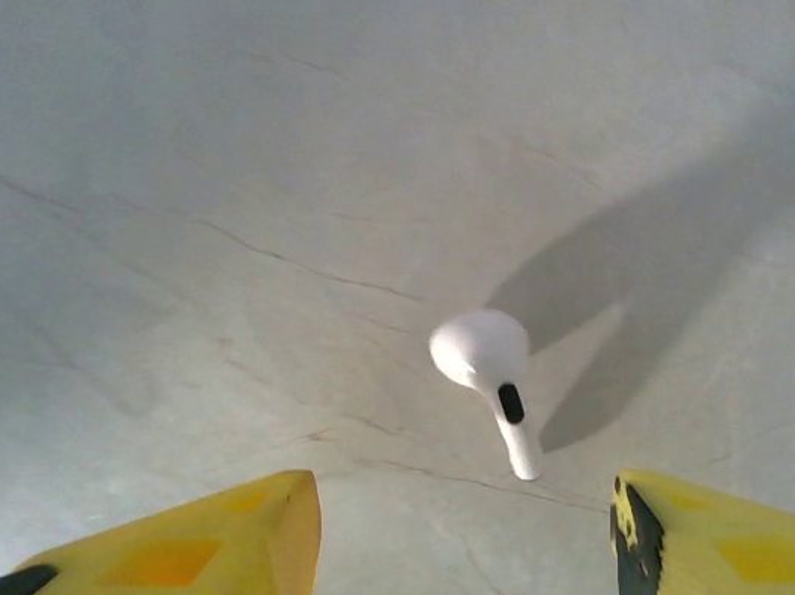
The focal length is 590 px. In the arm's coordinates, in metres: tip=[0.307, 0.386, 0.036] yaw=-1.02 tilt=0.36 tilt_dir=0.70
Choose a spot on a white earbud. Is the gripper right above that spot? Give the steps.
White earbud: at (480, 350)
Where the gripper would land: (469, 452)
Offset right in the picture ≈ 0.002 m
Offset up in the picture ≈ 0.022 m
Picture right, in the arm's axes = (cos(yaw), sin(yaw)) = (cos(-1.02), sin(-1.02)) = (0.523, -0.852)
Picture up, in the arm's axes = (-sin(yaw), cos(yaw)) = (0.852, 0.523)
Move = offset right · picture right + offset up · picture up = 0.002 · (0.523, -0.852) + 0.022 · (0.852, 0.523) = (0.020, 0.010) m
New position = tip + move = (0.307, 0.386) + (0.020, 0.010) = (0.327, 0.396) m
Length of the move = √(0.020² + 0.010²) = 0.022 m
Lined up (within 0.02 m)? 0.022 ≥ 0.02, so no
